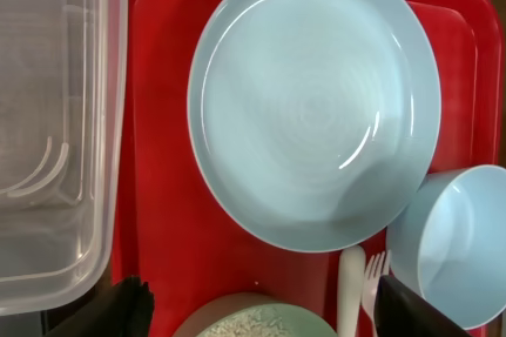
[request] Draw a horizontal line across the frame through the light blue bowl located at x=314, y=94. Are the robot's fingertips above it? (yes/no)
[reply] No.
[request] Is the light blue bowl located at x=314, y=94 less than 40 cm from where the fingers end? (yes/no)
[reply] Yes.
